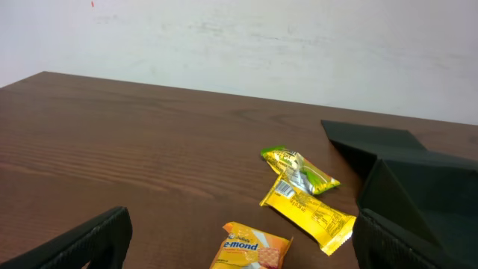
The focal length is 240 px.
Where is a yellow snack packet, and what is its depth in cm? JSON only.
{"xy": [324, 221], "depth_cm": 27.2}
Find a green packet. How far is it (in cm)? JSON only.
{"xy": [286, 161], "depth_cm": 36.7}
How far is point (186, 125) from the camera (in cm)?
47.4
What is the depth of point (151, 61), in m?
0.622
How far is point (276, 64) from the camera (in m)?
0.595
